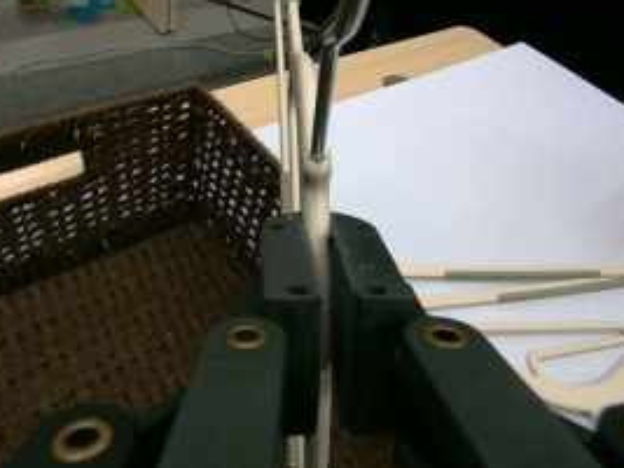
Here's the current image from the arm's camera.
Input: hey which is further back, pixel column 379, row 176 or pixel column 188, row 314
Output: pixel column 379, row 176
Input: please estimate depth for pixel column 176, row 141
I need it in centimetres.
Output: 35.3 cm
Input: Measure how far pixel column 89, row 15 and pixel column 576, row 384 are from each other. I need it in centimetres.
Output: 187.1 cm
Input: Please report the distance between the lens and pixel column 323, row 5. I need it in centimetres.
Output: 160.9 cm
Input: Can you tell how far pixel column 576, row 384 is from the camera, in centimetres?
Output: 39.4 cm
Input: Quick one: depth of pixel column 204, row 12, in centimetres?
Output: 188.1 cm
